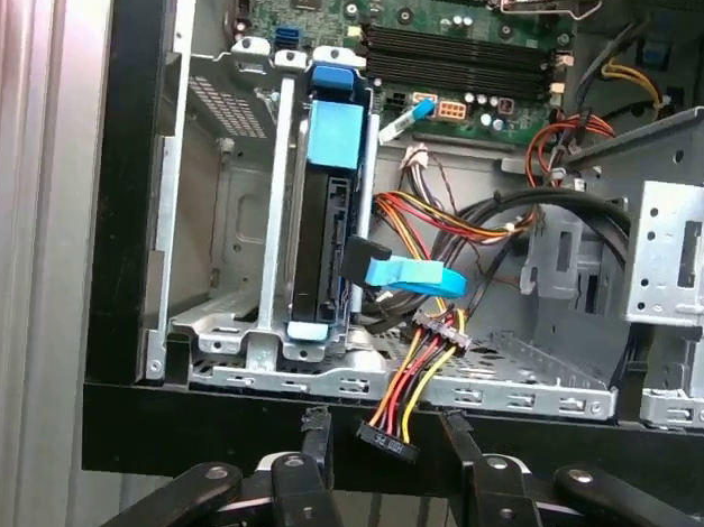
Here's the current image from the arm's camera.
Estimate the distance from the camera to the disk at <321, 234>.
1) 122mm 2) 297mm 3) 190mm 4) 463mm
3
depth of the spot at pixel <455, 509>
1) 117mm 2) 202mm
1
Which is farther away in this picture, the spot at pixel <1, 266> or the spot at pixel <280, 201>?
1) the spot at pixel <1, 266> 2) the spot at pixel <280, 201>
1
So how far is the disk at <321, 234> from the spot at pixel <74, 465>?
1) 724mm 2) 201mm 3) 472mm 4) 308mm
4
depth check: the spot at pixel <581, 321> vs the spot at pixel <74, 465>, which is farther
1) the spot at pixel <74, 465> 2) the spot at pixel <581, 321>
1
